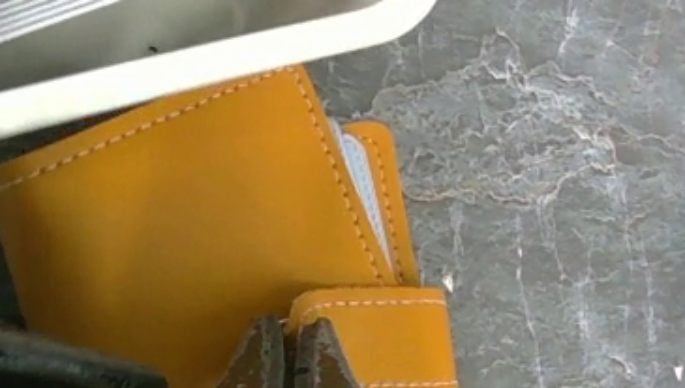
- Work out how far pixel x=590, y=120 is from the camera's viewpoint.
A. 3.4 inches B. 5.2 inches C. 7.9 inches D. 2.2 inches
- C. 7.9 inches
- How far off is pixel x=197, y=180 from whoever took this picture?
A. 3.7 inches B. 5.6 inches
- B. 5.6 inches
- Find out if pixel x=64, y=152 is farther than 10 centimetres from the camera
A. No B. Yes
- B. Yes
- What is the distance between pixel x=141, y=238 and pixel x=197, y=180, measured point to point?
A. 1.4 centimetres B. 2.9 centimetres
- A. 1.4 centimetres
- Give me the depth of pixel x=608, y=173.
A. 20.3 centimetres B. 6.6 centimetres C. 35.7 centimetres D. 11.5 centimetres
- A. 20.3 centimetres
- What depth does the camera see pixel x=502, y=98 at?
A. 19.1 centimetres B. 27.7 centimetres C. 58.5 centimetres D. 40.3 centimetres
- A. 19.1 centimetres
